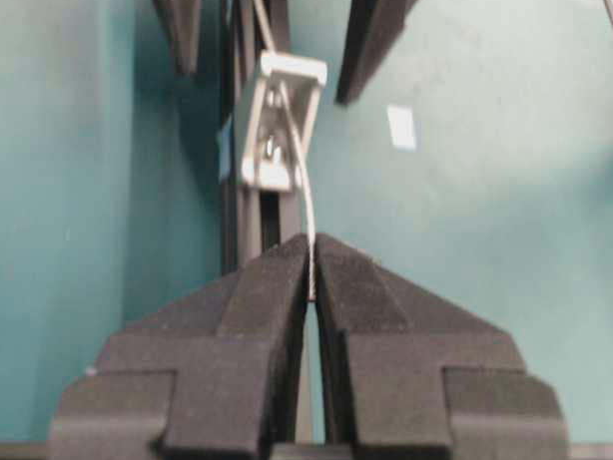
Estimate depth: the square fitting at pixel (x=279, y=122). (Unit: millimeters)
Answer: Roughly 188 millimeters
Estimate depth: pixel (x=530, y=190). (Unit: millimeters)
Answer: Roughly 268 millimeters
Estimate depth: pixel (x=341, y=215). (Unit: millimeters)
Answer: Roughly 233 millimeters
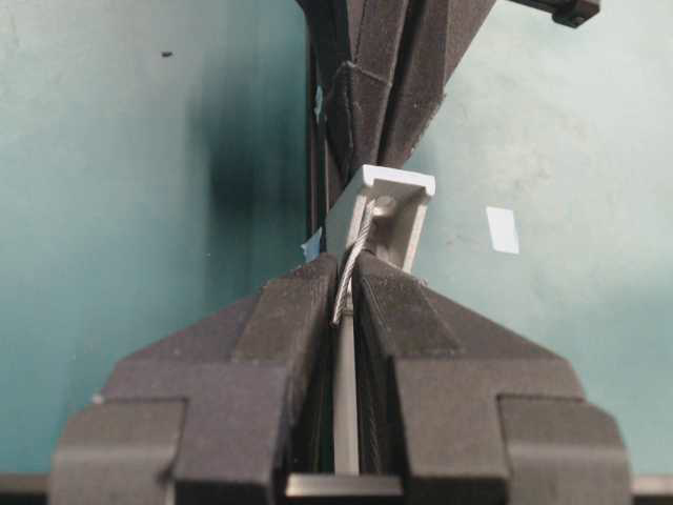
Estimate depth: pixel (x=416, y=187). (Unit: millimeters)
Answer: Roughly 160 millimeters
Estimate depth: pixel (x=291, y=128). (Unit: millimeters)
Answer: Roughly 234 millimeters
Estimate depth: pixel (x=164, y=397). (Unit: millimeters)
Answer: Roughly 66 millimeters
